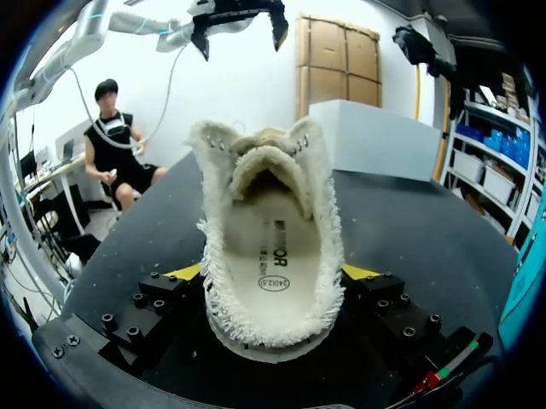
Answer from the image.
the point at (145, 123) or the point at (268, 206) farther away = The point at (145, 123).
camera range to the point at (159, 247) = 0.14 m.
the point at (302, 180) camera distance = 0.13 m.
